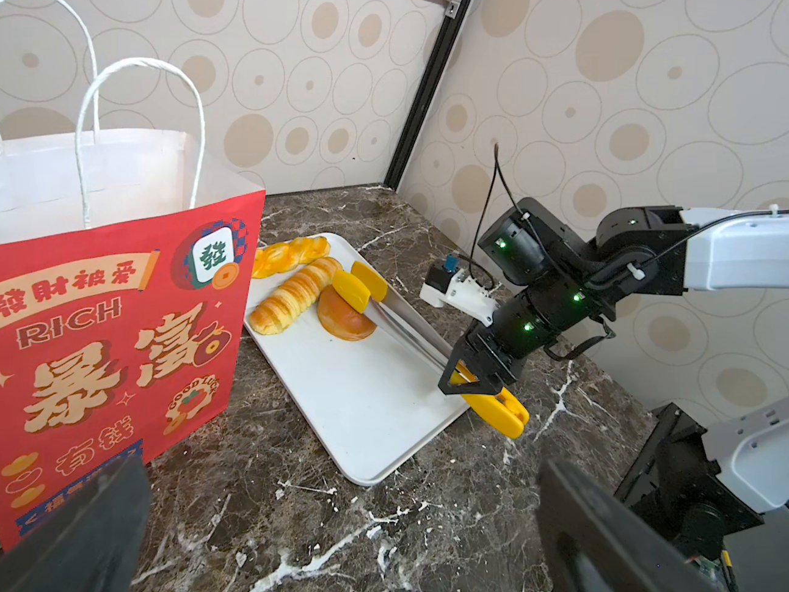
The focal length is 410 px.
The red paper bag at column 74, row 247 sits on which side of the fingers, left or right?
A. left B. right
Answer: A
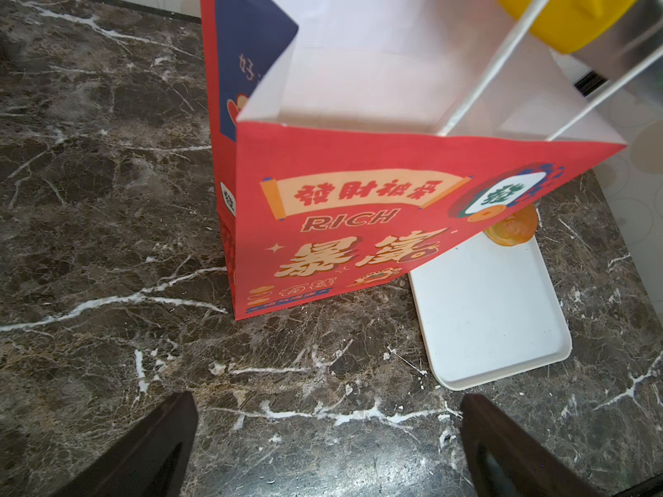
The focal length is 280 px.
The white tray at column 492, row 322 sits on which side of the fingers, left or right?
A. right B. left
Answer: A
